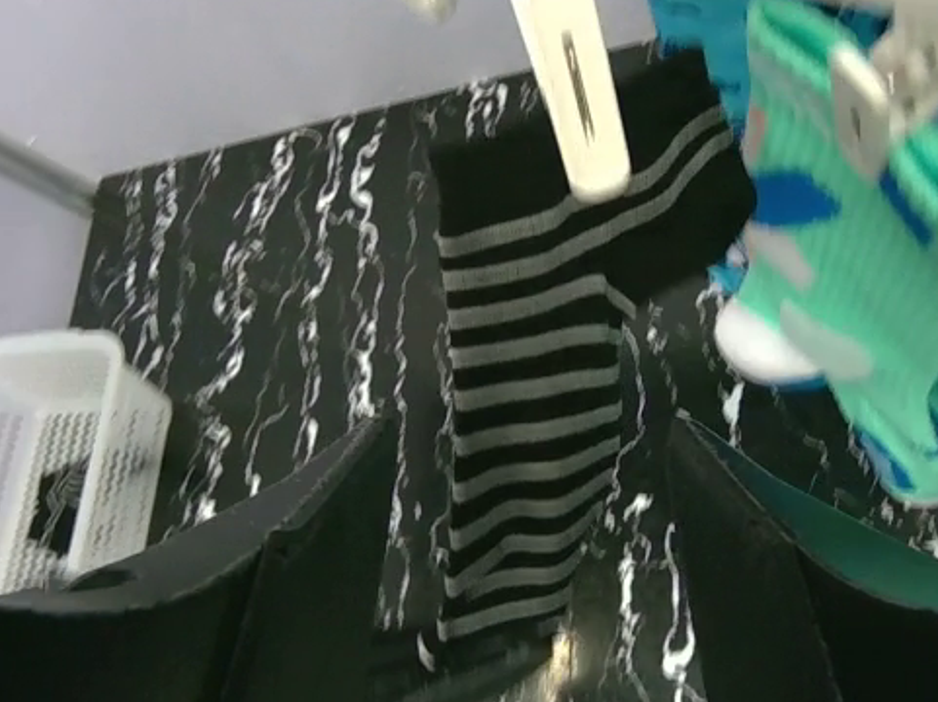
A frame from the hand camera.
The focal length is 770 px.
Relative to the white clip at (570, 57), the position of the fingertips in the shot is lower.
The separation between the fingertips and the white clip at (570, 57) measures 8.0 centimeters.
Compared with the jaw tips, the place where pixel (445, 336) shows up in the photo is higher.
